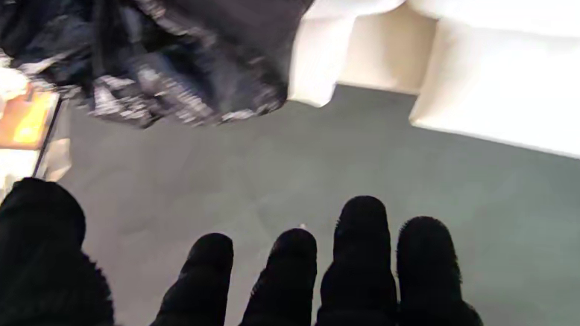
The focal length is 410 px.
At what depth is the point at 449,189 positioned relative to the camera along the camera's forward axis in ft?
1.678

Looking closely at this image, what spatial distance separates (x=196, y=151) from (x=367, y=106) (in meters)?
0.306

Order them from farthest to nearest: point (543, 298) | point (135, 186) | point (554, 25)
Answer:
point (135, 186)
point (554, 25)
point (543, 298)

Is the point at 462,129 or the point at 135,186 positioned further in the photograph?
the point at 135,186

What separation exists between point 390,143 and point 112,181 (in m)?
0.554

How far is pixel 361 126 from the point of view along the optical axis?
0.575 m

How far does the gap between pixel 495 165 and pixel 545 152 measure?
51 millimetres

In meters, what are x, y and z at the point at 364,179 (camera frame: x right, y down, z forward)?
(0.098, 0.021, 0.557)

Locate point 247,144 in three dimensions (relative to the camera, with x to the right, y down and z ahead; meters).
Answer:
(-0.071, -0.031, 0.654)

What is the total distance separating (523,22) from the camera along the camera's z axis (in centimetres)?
50.8

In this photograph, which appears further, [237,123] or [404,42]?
[237,123]

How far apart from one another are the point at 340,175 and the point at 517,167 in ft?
0.677

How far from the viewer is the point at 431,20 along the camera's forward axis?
56.7 cm

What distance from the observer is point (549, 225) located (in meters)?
0.459

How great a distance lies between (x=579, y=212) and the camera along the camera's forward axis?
45.0cm

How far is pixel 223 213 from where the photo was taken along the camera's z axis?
639 millimetres

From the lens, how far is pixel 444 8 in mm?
545

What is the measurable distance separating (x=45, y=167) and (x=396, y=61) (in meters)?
0.799

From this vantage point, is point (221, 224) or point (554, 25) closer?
point (554, 25)

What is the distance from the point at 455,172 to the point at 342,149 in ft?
0.474

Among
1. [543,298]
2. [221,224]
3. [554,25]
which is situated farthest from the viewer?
[221,224]

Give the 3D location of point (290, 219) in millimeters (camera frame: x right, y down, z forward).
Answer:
(-1, 80, 588)

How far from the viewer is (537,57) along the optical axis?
0.498 metres
